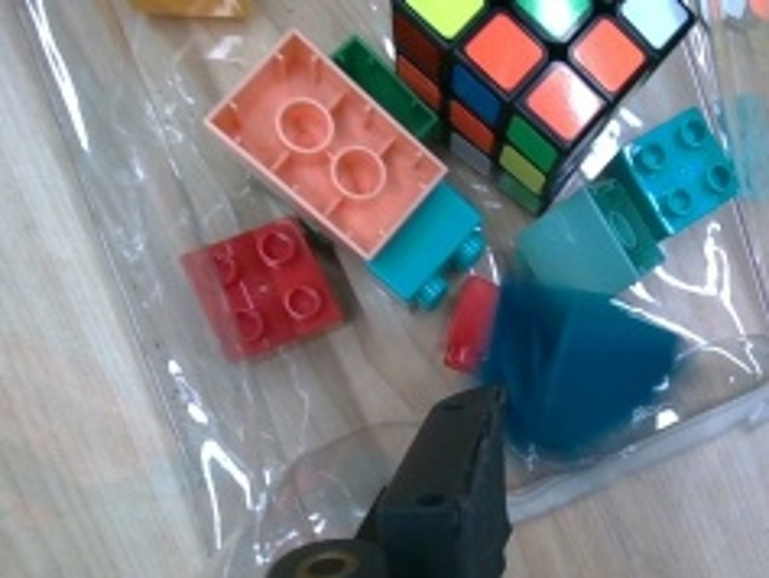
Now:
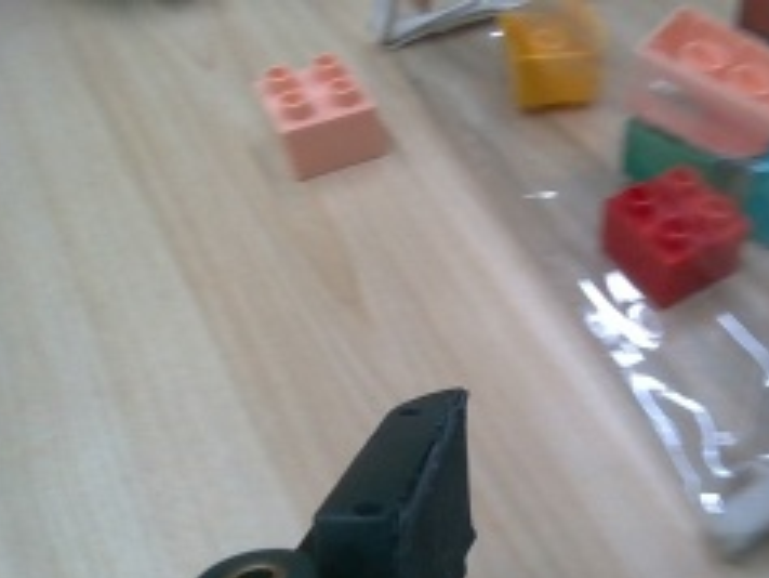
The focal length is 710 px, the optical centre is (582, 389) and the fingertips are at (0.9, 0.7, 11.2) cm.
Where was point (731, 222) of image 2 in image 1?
[315, 313]
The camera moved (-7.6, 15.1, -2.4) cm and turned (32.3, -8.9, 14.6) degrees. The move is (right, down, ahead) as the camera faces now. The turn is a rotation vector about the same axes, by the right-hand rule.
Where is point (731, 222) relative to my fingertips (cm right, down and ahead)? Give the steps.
Same point in image 1: (315, 313)
Lens distortion: small
Without the rotation = (315, 313) rotated by (-32.3, 8.9, -14.6) degrees = (454, 794)
Parallax in y = 794 - 222 = 572 px
Pixels from centre = 794 - 389 = 405 px
Depth = (focal length * move down - pixels from centre * move ahead) / parallax = (710 * 15.1 - 405 * (-2.4)) / 572 = (10721 - (-972)) / 572 = 11693 / 572 = 20.4 cm
Right of the camera = (x - centre x) * depth / focal length = (731 - 582) * 20.4 / 710 = 4.3 cm
Down from the camera = (y - centre y) * depth / focal length = (222 - 389) * 20.4 / 710 = -4.8 cm
From the fingertips = (right, down, depth) - fingertips = (4.3, -4.8, 20.4) - (0.9, 0.7, 11.2) = (3.4, -5.5, 9.2) cm
If I closed now, would that point be between the fingertips? no
